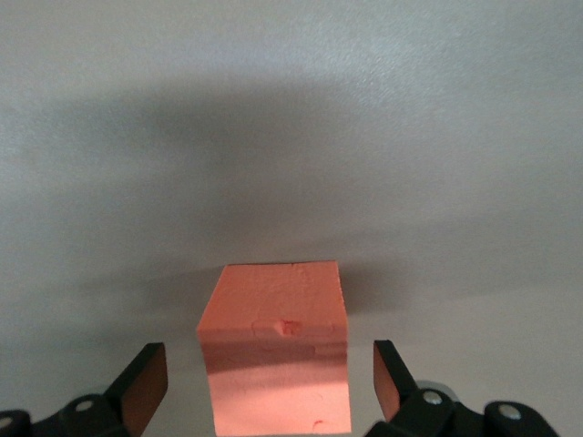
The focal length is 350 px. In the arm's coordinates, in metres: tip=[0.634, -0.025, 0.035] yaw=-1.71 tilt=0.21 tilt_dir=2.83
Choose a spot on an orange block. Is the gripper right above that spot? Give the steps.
Orange block: at (278, 356)
Where the gripper would land: (270, 348)
Gap right in the image ≈ 0.005 m
Gap up in the image ≈ 0.012 m, after correcting for the viewing angle (in raw pixels, the point is below the landing spot)
Image right, in the arm's axes = (cos(yaw), sin(yaw)) = (cos(-1.71), sin(-1.71)) = (-0.139, -0.990)
Image up, in the arm's axes = (-sin(yaw), cos(yaw)) = (0.990, -0.139)
Move = gap right * image right + gap up * image up = 0.005 * (-0.139, -0.990) + 0.012 * (0.990, -0.139) = (0.011, -0.007) m
Target = tip + move = (0.634, -0.025) + (0.011, -0.007) = (0.645, -0.032) m
Distance to move = sqrt(0.011^2 + (-0.007)^2) = 0.013 m
Lined up (within 0.02 m)? 0.013 < 0.02, so yes
